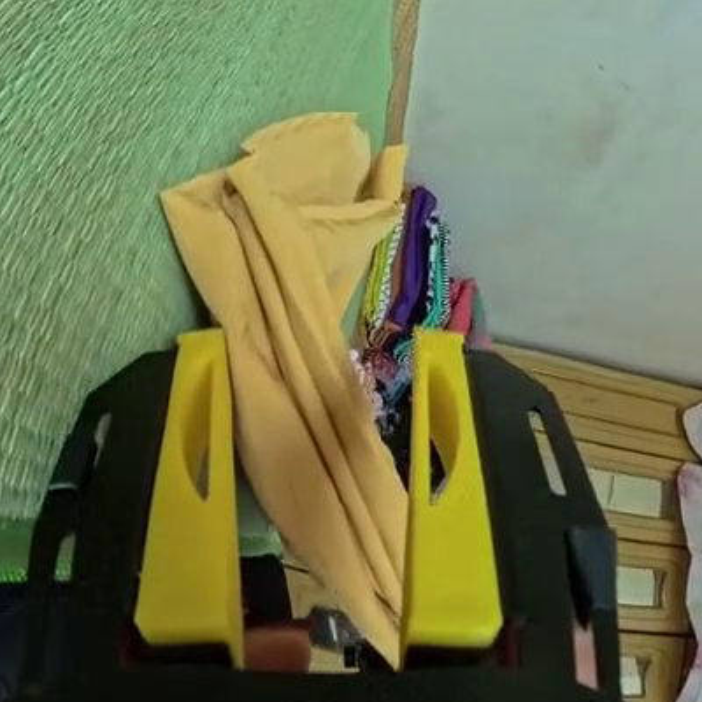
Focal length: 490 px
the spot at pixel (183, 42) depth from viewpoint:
121 millimeters
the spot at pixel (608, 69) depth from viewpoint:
685 millimeters
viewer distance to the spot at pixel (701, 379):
1559 millimeters
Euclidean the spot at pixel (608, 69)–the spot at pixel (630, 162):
226 millimeters
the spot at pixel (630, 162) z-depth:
850 millimeters
